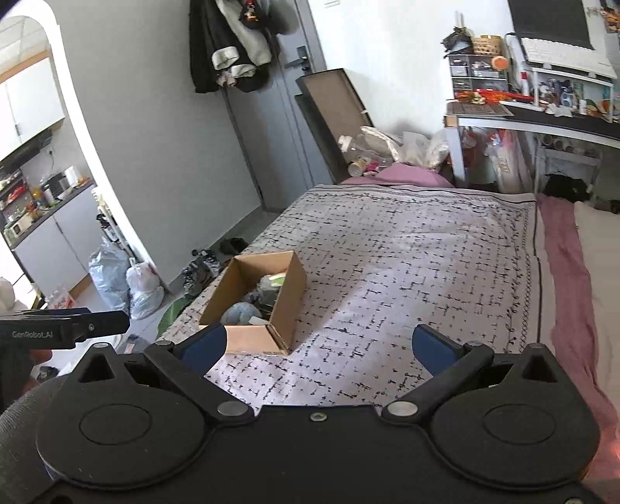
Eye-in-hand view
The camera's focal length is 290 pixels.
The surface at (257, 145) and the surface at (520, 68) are 1604 mm apart.
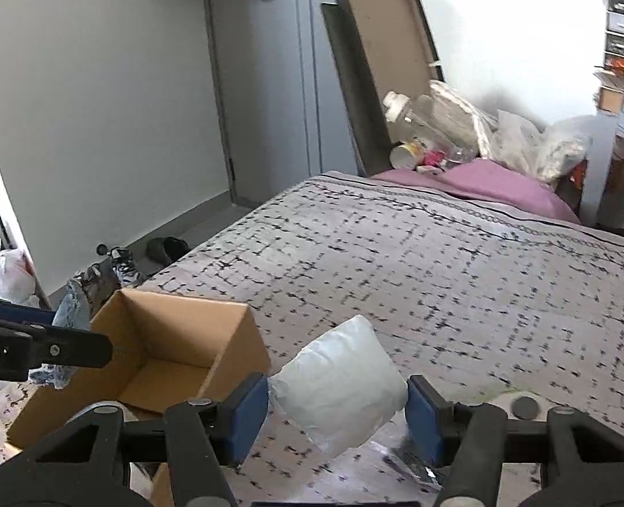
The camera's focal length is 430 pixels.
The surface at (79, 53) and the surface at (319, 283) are 1232 mm apart.
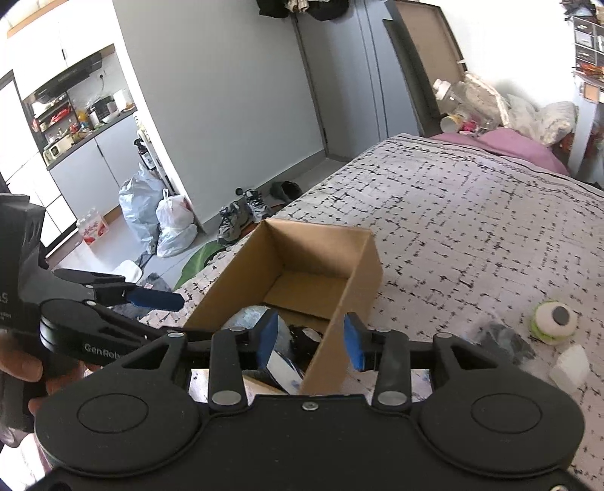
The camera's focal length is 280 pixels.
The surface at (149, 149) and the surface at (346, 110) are 1143 mm apart.
